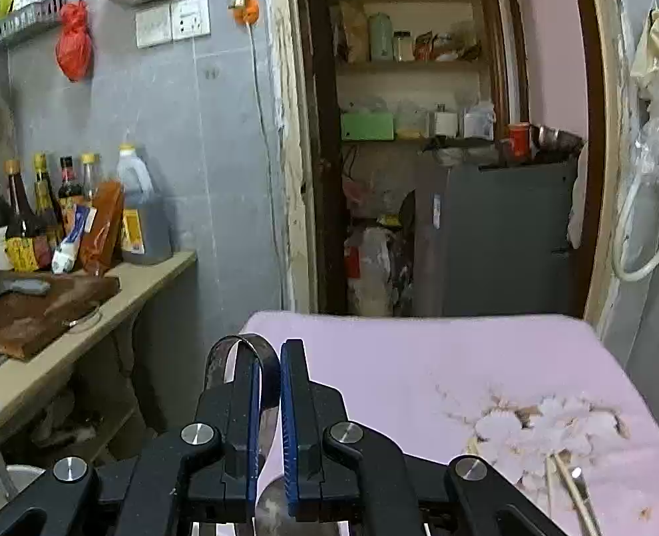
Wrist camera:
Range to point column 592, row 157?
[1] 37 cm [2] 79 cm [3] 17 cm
[2]
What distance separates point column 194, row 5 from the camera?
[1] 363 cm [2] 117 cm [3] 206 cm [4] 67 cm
[4]
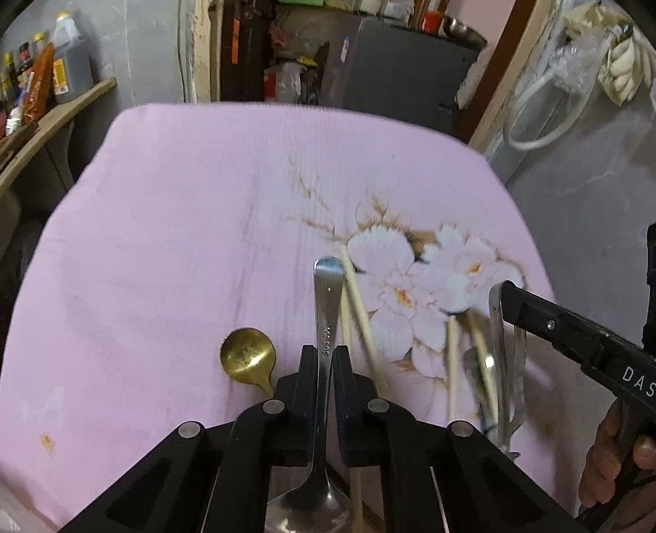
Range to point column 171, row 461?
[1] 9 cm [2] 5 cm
[2]
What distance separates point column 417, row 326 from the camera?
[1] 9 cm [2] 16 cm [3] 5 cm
[2]
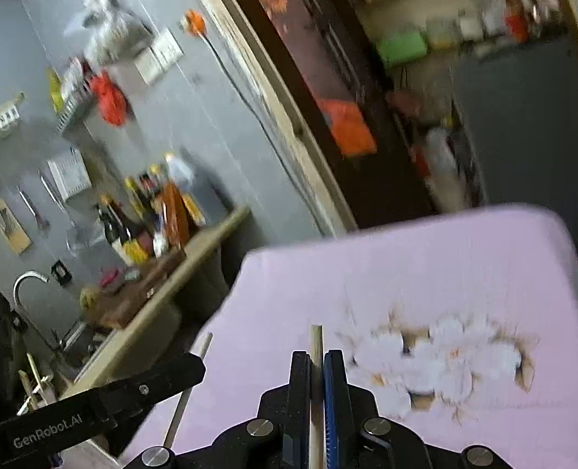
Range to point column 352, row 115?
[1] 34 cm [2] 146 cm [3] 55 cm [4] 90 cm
[2]
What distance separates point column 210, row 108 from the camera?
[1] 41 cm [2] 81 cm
[2]
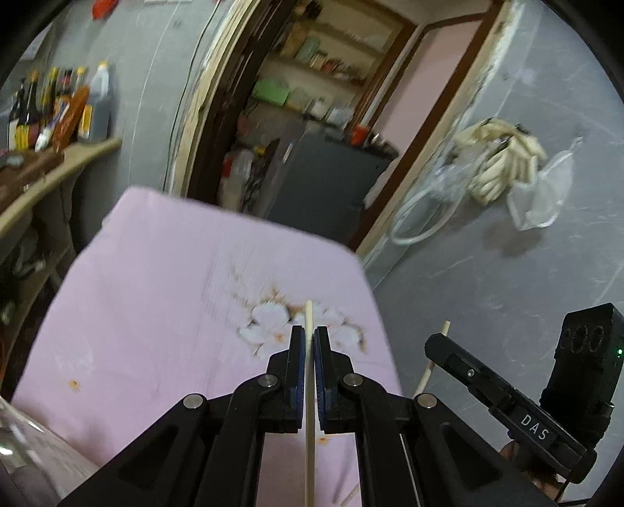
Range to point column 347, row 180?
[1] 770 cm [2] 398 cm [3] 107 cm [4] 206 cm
[3]
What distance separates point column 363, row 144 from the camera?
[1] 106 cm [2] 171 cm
[1]
